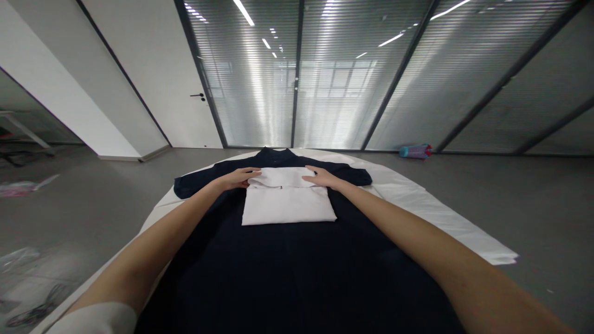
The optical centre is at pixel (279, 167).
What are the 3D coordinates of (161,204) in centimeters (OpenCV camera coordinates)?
(-34.3, 14.4, 42.8)

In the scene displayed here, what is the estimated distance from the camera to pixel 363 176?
20.16 inches

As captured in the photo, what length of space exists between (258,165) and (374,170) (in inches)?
17.40

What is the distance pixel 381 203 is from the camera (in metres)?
0.28

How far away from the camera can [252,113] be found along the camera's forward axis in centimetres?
373.8

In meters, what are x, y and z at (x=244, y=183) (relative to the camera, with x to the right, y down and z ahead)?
(-0.110, 0.067, 0.458)

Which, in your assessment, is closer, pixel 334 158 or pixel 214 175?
pixel 214 175

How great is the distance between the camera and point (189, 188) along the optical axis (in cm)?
48.1

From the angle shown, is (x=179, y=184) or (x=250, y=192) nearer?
(x=250, y=192)

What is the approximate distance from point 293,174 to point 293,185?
6.2 cm

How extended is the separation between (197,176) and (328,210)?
1.514ft

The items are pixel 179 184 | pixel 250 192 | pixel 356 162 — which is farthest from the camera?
pixel 356 162

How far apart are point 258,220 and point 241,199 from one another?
0.10m

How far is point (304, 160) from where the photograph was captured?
2.009ft

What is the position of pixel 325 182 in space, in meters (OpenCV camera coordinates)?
(0.125, 0.056, 0.405)

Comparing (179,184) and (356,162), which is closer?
(179,184)

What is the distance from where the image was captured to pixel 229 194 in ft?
1.39

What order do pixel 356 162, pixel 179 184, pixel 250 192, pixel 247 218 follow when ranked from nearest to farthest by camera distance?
pixel 247 218, pixel 250 192, pixel 179 184, pixel 356 162

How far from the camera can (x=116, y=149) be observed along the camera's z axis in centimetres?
207.3

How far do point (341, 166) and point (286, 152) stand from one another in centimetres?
24.5

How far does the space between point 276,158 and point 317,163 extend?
17.1cm

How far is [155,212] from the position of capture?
401 mm

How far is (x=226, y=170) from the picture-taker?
0.56 m
